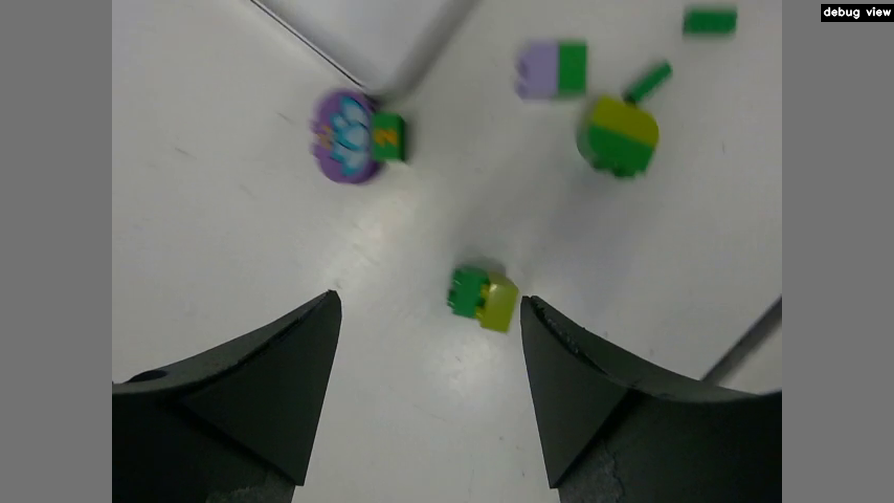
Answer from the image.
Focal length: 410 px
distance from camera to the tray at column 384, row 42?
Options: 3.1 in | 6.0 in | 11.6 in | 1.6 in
11.6 in
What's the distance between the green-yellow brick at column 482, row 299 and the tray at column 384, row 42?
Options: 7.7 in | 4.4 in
7.7 in
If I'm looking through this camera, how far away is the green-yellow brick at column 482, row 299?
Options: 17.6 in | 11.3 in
11.3 in
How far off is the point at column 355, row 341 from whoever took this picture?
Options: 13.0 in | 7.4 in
13.0 in
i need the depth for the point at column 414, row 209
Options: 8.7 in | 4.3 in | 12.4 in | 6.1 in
12.4 in
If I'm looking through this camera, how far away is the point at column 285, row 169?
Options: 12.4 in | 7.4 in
12.4 in
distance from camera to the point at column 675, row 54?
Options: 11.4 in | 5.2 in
11.4 in
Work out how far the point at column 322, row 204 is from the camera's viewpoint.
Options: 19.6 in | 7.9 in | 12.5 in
12.5 in
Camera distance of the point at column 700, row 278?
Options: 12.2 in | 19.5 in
12.2 in
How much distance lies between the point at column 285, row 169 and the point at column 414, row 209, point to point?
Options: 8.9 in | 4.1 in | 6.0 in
4.1 in
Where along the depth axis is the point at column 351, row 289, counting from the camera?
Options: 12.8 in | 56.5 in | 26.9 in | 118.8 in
12.8 in
